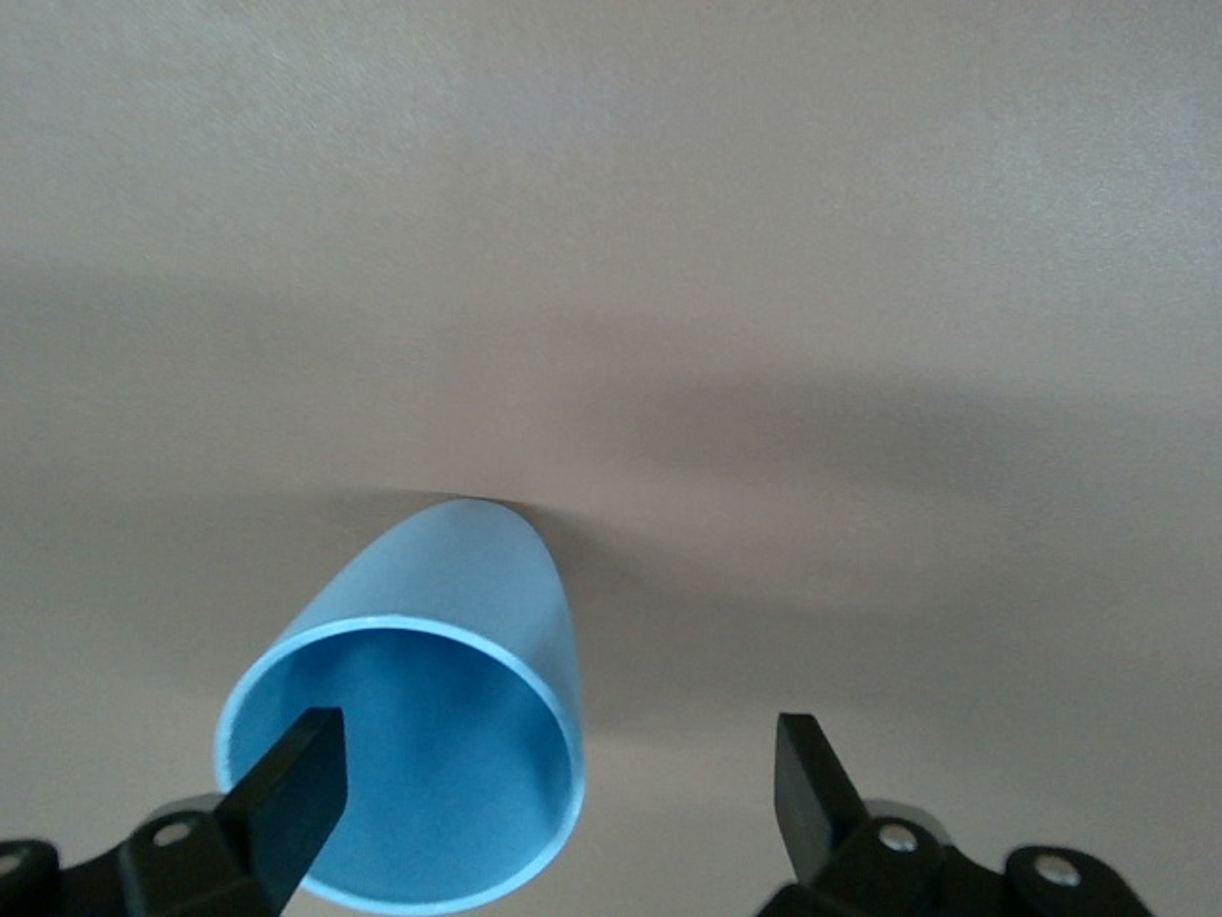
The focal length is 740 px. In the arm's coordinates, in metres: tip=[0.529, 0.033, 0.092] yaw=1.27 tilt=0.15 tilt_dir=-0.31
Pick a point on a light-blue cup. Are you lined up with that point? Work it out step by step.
Light-blue cup: at (499, 788)
Going straight down, the gripper lands at: (567, 730)
Error right in the image ≈ -0.021 m
Error up in the image ≈ -0.035 m
Image right, in the arm's axes = (cos(yaw), sin(yaw)) = (cos(1.27), sin(1.27)) = (0.296, 0.955)
Image up, in the arm's axes = (-sin(yaw), cos(yaw)) = (-0.955, 0.296)
Move = error right × image right + error up × image up = -0.021 × (0.296, 0.955) + (-0.035) × (-0.955, 0.296) = (0.027, -0.030) m
Goal = tip + move = (0.529, 0.033) + (0.027, -0.030) = (0.556, 0.003) m
Distance to move = √(0.027² + (-0.030)²) = 0.040 m
Lined up (within 0.02 m)? 0.040 ≥ 0.02, so no
